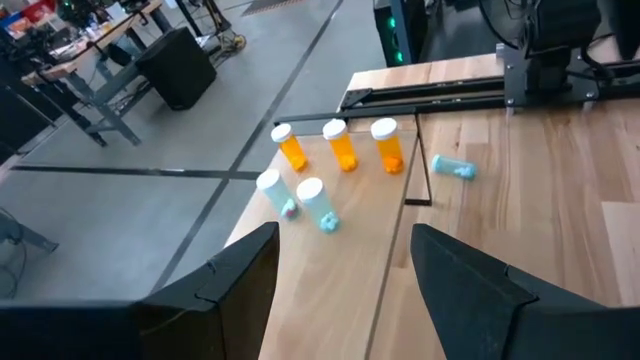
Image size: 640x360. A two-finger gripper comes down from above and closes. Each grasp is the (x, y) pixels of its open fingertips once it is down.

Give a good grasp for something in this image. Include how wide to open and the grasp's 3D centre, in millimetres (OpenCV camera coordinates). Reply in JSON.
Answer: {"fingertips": [[262, 208], [297, 183]], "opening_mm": 48, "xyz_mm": [-46, 15, 359]}

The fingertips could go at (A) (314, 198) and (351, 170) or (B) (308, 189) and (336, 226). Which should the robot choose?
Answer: B

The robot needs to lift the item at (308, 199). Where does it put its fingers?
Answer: [[299, 219], [340, 195]]

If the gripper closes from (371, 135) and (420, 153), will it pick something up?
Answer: Yes

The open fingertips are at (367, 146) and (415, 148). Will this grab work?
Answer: Yes

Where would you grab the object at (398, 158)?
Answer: [[368, 153], [411, 141]]

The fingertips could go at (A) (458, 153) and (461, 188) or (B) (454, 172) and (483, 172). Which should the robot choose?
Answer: A

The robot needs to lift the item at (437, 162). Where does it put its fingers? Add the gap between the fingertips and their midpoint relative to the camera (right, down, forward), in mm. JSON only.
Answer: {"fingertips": [[428, 164], [482, 174]], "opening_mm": 86, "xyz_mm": [209, -21, 513]}

